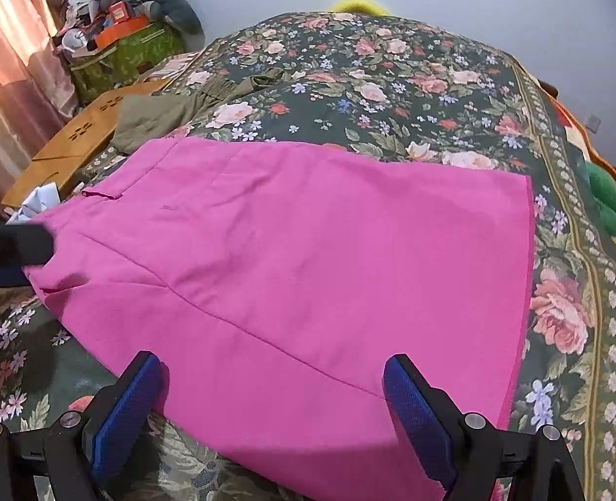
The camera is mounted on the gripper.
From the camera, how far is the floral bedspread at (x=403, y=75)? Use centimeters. approx. 40.8 cm
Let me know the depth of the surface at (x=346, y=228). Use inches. approx. 7.2 in
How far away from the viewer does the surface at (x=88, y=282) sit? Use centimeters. approx. 11.7 cm
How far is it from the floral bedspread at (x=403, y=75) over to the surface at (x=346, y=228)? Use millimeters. approx. 373 mm
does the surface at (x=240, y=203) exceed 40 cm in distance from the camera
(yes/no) no
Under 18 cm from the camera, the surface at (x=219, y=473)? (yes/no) yes
